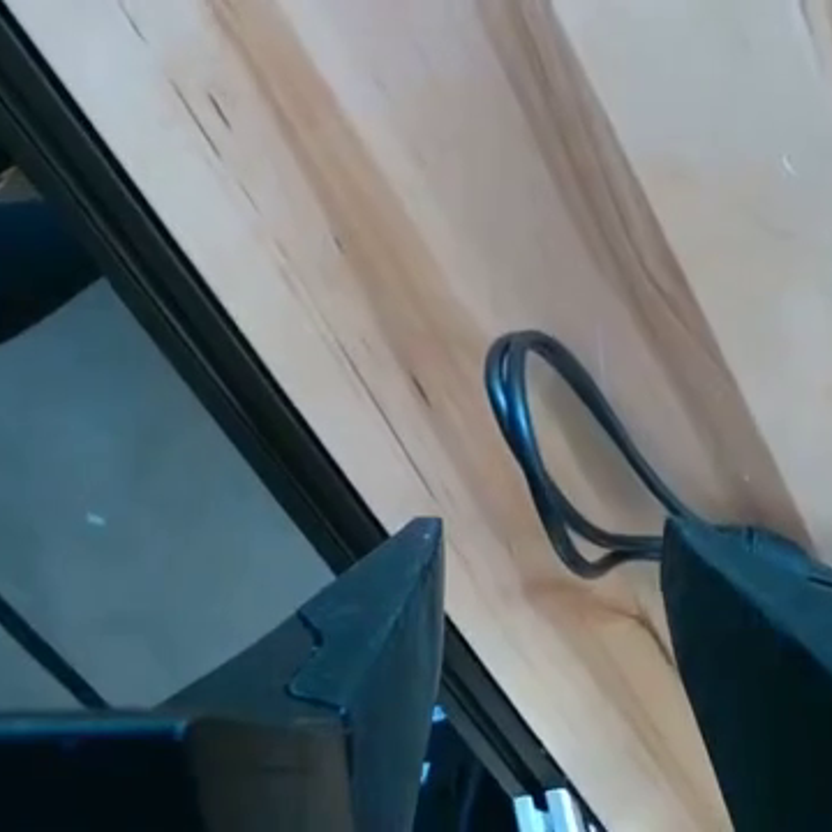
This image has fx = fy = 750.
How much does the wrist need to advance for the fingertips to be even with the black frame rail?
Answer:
8.9 centimetres
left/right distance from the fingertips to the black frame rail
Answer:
left 6.2 centimetres
